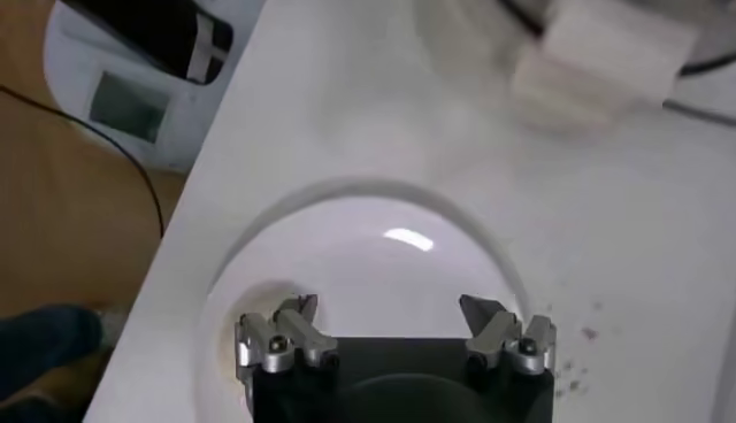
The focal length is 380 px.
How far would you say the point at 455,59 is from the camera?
41.3 centimetres

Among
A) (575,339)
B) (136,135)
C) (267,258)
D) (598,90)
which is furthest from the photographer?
(136,135)

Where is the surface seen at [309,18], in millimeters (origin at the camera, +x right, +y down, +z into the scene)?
(-68, -211, 406)

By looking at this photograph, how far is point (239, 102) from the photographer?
1.285 feet

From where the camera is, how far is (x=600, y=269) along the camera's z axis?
0.405 metres

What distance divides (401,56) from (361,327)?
28.9cm

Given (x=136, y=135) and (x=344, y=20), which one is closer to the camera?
(x=344, y=20)

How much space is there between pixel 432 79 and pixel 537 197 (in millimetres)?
171

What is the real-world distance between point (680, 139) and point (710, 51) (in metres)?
0.247

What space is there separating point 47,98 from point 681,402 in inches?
61.01

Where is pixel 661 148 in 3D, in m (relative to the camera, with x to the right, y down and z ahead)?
(0.329, -0.073, 0.423)

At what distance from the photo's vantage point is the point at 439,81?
1.346 ft

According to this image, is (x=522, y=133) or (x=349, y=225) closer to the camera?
(x=349, y=225)

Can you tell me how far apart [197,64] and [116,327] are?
767 millimetres

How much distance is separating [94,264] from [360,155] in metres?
1.072

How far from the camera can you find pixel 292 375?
14.2 centimetres

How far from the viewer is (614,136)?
42.0 cm

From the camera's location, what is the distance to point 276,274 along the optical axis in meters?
0.366

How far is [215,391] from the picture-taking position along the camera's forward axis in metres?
0.353

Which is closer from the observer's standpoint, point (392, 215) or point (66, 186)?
point (392, 215)

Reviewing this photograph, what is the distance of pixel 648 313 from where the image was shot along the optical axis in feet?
1.329

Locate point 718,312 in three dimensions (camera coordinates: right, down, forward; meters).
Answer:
(0.380, 0.109, 0.411)

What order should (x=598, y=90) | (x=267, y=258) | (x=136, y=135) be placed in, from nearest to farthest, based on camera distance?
(x=598, y=90) < (x=267, y=258) < (x=136, y=135)
